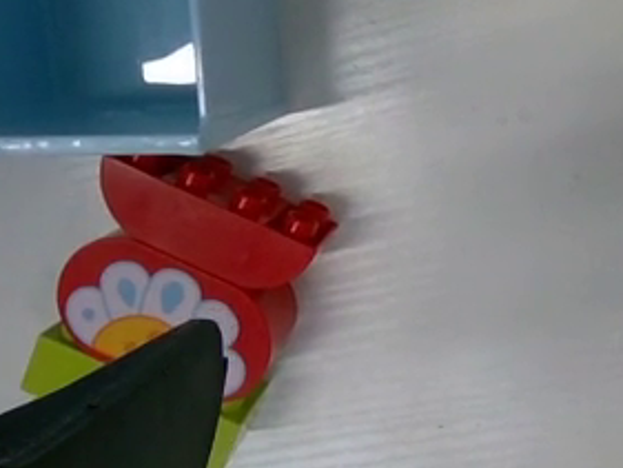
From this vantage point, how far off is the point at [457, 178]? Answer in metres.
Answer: 0.258
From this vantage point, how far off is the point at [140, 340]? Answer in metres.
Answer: 0.257
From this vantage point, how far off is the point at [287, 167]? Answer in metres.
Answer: 0.269
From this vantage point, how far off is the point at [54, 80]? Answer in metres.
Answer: 0.274
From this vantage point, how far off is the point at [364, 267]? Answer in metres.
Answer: 0.271
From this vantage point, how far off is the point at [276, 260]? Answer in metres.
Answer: 0.244
